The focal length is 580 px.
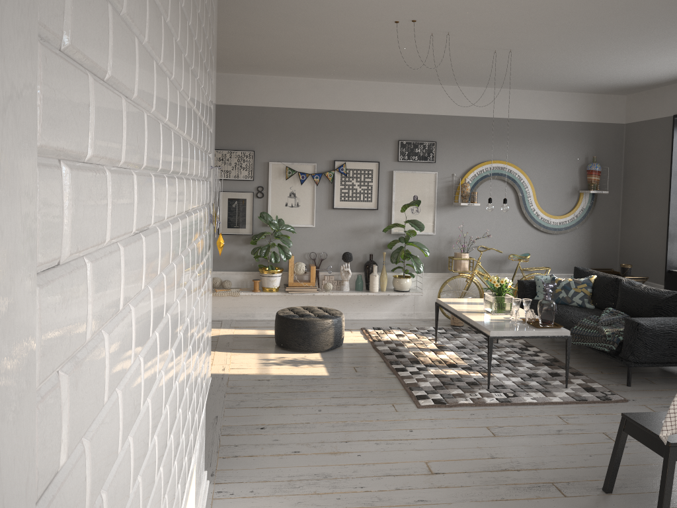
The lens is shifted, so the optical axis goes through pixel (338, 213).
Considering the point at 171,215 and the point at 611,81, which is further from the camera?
the point at 611,81

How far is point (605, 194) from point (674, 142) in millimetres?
1190

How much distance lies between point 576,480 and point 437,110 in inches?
196

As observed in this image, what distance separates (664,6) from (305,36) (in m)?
2.81

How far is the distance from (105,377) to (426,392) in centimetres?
419

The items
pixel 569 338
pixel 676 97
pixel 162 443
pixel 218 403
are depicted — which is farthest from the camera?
pixel 676 97

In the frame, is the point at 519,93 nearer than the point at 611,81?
No

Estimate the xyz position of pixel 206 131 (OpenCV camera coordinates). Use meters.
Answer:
(-0.58, -0.36, 2.55)

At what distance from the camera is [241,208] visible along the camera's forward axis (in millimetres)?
7144

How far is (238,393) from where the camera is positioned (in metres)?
4.66

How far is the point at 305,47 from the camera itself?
5634mm

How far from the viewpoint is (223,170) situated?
7.09m

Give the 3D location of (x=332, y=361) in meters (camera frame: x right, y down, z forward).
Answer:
(-0.06, 1.41, 5.58)

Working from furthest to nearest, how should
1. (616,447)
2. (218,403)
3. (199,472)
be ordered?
1. (218,403)
2. (616,447)
3. (199,472)

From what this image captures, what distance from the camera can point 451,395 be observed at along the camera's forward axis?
15.4ft

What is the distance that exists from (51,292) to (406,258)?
22.0 ft

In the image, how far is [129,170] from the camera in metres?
1.02

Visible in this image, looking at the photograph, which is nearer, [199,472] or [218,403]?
[199,472]

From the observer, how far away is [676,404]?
2.62 m

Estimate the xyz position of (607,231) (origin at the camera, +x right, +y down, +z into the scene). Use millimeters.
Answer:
(3619, 240, 7877)

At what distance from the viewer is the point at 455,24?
15.5 feet

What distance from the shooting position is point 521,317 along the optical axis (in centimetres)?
539

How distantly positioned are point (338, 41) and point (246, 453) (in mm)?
3575
